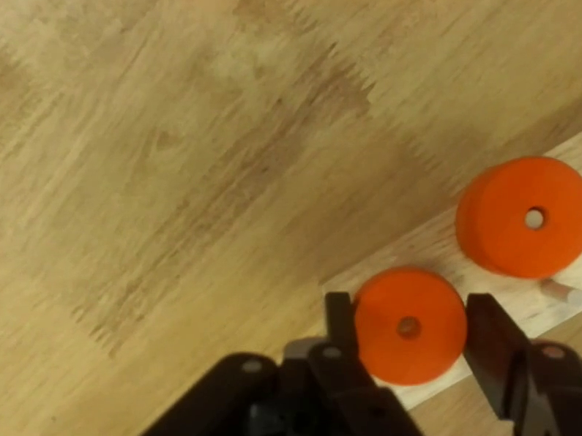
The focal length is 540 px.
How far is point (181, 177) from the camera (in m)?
0.190
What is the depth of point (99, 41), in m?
0.185
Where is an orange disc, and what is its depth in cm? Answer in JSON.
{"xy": [411, 326], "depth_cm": 16.1}
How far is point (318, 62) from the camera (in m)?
0.186
